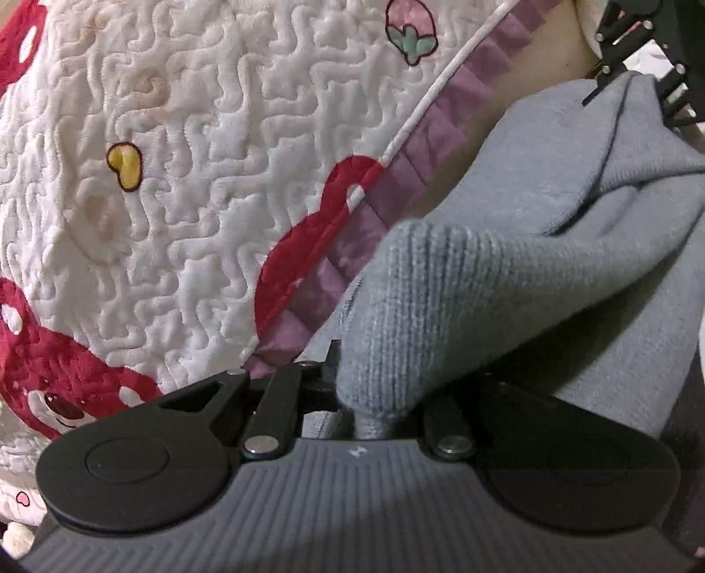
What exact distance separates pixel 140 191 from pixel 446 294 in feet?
0.807

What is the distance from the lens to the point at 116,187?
0.665ft

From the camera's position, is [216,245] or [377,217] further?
[377,217]

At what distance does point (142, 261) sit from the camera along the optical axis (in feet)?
0.754

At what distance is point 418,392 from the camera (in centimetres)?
7.9

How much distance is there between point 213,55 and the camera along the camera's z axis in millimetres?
197

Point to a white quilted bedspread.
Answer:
(198, 176)

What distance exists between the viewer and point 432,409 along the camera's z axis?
76mm

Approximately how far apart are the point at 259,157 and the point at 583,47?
511 millimetres

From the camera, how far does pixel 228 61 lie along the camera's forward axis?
20.3 cm

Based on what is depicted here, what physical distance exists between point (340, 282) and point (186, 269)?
13.8 cm

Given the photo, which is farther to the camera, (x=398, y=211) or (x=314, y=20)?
(x=398, y=211)

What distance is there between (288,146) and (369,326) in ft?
0.694

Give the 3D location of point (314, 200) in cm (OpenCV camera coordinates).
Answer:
(-3.5, -6.2, 26.9)

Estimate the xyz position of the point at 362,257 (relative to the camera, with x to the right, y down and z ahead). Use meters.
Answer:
(0.005, -0.016, 0.302)

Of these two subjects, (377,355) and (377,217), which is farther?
(377,217)

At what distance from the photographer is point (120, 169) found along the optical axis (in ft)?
0.655

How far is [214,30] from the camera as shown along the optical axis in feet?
0.618

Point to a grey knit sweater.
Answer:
(507,282)
